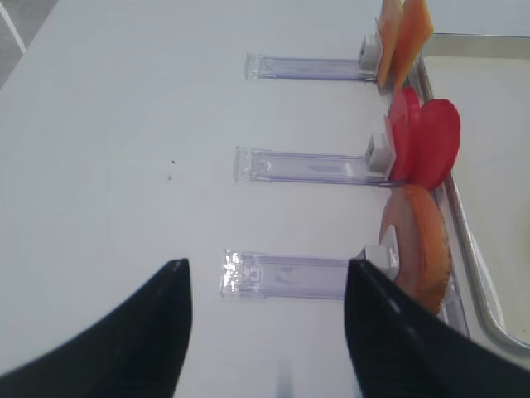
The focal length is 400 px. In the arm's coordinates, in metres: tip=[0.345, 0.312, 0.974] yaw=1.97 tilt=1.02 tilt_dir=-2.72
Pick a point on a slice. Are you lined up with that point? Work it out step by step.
Slice: pixel (411, 209)
Going straight down, the gripper lands at: (275, 395)
Gap right in the picture: about 0.090 m
Gap up in the picture: about 0.091 m
Picture right, in the arm's axes = (cos(yaw), sin(yaw)) = (cos(1.97), sin(1.97)) = (-0.389, 0.921)
Picture up, in the arm's axes = (-sin(yaw), cos(yaw)) = (-0.921, -0.389)
Move = gap right * picture right + gap up * picture up = 0.090 * (-0.389, 0.921) + 0.091 * (-0.921, -0.389) = (-0.119, 0.047) m
Target = tip + move = (0.345, 0.312) + (-0.119, 0.047) = (0.226, 0.359) m
Length of the move = sqrt((-0.119)^2 + 0.047^2) = 0.128 m
Lined up (within 0.02 m)? 0.128 >= 0.02, so no
